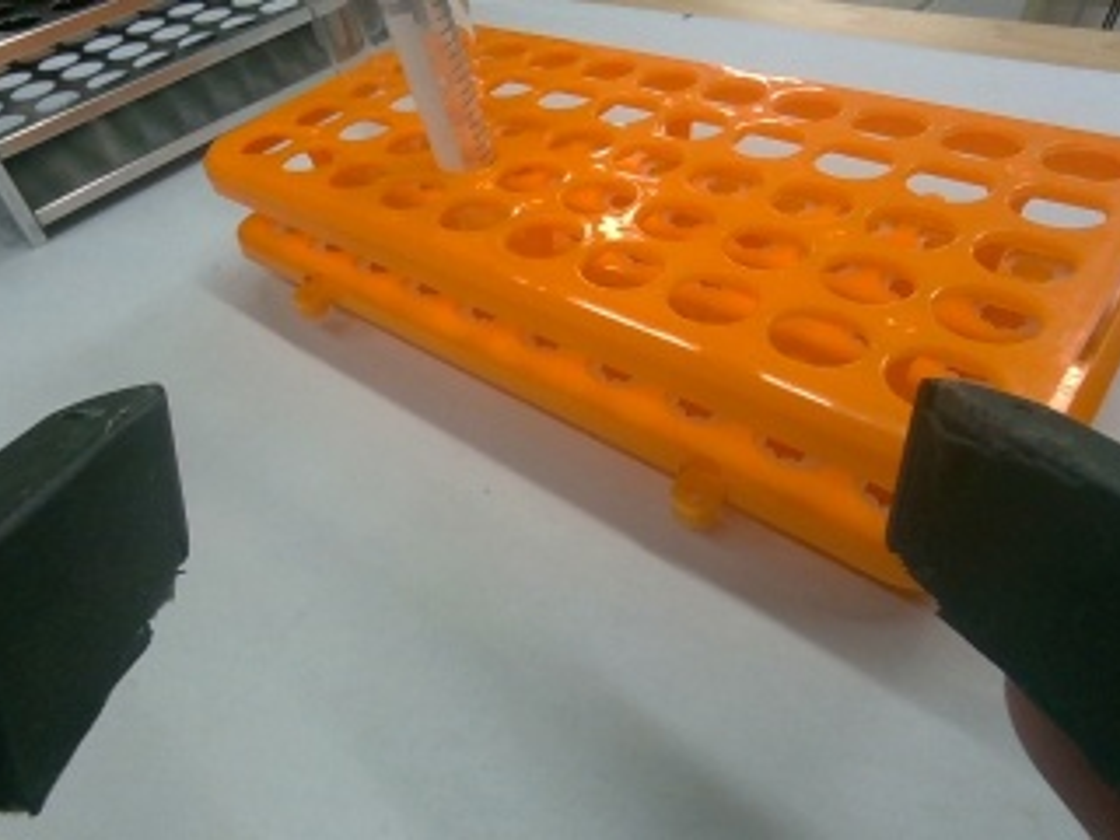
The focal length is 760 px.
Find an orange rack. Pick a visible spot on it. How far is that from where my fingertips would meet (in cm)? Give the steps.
Where the fingertips would meet: pixel (542, 464), depth ≈ 11.2 cm
Orange rack: pixel (792, 246), depth ≈ 17.0 cm
Forward = object depth - fingertip depth = 17.0 - 11.2 = 5.8 cm
Right of the fingertips ≈ 6.1 cm
Down from the fingertips ≈ -4.5 cm
Total distance = sqrt(forward^2 + right^2 + down^2) = sqrt(5.8^2 + 6.1^2 + (-4.5)^2) = 9.5 cm
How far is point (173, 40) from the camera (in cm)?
34.0
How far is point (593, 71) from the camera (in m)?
0.253
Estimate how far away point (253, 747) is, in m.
0.154
